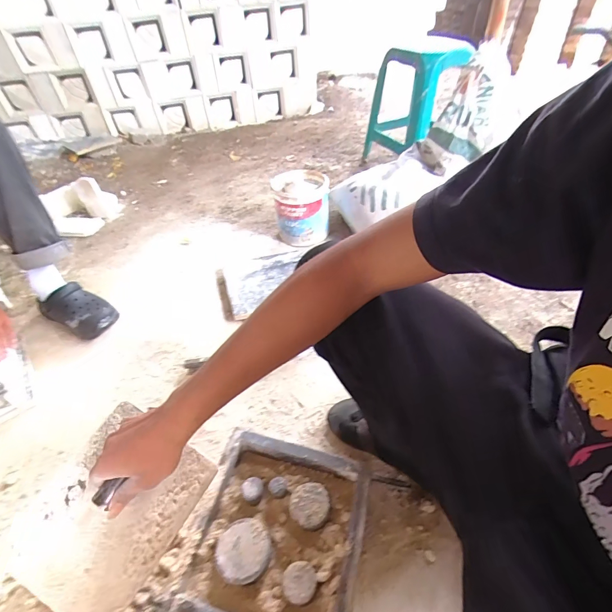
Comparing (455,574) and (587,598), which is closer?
(587,598)

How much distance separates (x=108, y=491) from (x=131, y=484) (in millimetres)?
32

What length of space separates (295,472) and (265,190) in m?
1.136

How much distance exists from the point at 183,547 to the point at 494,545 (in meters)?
0.397

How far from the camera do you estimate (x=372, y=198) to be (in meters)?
1.065

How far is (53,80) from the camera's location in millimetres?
1555

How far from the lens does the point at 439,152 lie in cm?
103.2

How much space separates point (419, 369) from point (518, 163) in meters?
0.232

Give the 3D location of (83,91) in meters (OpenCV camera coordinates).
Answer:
(-1.031, -0.994, 1.614)

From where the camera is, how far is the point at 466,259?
0.290 meters

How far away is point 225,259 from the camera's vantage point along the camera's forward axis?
3.640 ft

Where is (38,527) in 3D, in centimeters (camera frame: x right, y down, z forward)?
(-31.2, 25.9, 40.7)

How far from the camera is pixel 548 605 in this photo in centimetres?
25.3

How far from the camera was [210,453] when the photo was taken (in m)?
0.688

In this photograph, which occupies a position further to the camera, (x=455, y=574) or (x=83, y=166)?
(x=83, y=166)

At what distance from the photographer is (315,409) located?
0.755 metres

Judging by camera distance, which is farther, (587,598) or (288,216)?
(288,216)

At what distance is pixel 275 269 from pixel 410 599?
2.617 feet

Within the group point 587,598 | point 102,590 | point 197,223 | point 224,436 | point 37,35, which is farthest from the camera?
point 37,35

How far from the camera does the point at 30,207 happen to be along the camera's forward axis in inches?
28.47

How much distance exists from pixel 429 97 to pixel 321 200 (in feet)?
2.372

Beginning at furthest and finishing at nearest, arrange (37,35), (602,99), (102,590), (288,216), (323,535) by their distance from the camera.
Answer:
(37,35) → (288,216) → (323,535) → (102,590) → (602,99)

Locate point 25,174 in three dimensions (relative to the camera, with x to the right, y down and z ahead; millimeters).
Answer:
(-565, -265, 700)
